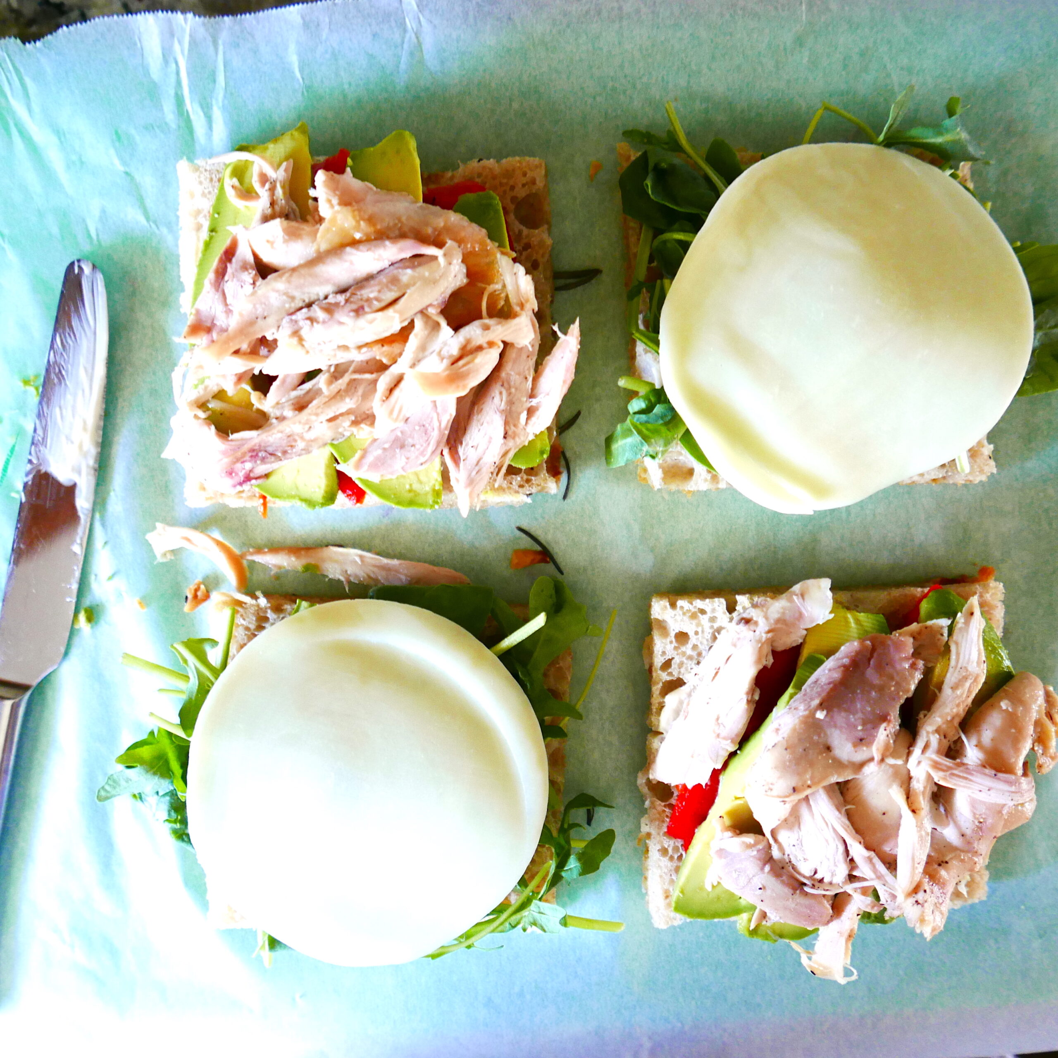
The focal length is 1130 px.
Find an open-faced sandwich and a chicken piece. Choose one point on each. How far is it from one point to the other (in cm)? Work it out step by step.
Open-faced sandwich: at (372, 758), depth ~ 29.1 cm
Chicken piece: at (940, 737), depth ~ 29.0 cm
Gap in the image plane ~ 14.5 cm
Depth gap = 29.1 - 29.0 = 0.1 cm
Straight-line distance = sqrt(gap in the image plane**2 + depth gap**2) = sqrt(14.5**2 + 0.1**2) = 14.5 cm
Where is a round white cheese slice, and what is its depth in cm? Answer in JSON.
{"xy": [842, 325], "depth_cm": 27.9}
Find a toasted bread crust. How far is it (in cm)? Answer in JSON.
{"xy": [526, 250], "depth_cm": 34.0}
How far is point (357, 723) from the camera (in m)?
0.292
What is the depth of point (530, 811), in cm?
30.2
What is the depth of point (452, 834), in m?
0.291
